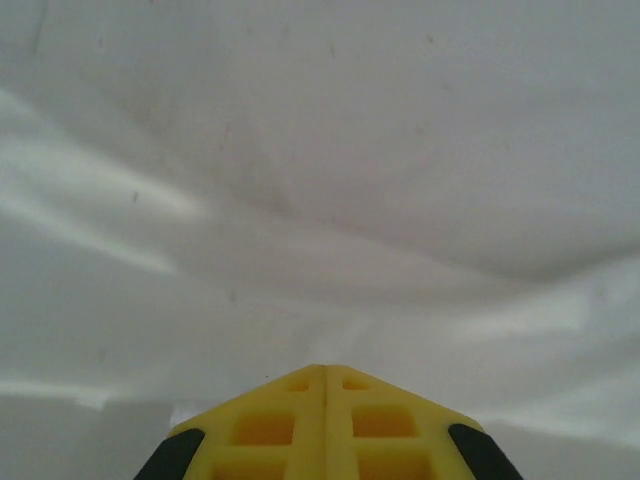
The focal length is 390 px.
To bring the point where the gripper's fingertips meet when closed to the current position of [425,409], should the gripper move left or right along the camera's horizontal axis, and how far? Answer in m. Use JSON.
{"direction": "right", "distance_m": 0.017}

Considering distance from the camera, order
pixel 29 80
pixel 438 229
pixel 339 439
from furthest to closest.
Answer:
pixel 438 229 → pixel 29 80 → pixel 339 439

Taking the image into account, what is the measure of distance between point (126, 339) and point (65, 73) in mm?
98

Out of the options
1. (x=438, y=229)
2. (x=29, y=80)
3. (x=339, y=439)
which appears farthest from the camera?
(x=438, y=229)

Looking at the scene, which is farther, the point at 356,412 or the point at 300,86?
the point at 300,86

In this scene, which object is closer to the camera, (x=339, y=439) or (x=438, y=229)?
(x=339, y=439)

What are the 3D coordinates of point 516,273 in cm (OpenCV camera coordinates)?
(9.0, 1.6, 17.9)

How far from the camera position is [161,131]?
0.472 ft

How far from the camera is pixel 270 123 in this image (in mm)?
152

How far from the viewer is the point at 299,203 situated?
15.6 centimetres

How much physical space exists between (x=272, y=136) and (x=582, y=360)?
0.181 metres

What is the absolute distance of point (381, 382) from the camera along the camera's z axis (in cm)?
8.1

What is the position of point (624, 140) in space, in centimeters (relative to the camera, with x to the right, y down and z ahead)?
(14.6, -4.7, 18.6)

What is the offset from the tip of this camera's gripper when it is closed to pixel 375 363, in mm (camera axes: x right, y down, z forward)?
(22, 18, 74)

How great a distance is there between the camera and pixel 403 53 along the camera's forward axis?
16.1 cm

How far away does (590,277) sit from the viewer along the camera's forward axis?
0.188m

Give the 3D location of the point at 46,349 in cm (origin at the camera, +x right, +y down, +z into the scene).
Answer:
(-10.0, 4.0, 14.2)

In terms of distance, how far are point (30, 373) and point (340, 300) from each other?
0.386ft

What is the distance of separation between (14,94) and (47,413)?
0.375 ft

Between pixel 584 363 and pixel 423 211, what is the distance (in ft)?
0.376

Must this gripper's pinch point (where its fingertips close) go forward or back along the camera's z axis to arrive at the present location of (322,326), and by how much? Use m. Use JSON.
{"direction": "forward", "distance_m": 0.068}

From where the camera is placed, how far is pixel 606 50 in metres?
0.181

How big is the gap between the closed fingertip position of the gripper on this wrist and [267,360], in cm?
7.0

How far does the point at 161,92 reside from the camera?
143 millimetres

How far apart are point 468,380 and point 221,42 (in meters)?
0.176

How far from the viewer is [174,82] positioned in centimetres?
14.3

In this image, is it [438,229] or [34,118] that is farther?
[438,229]
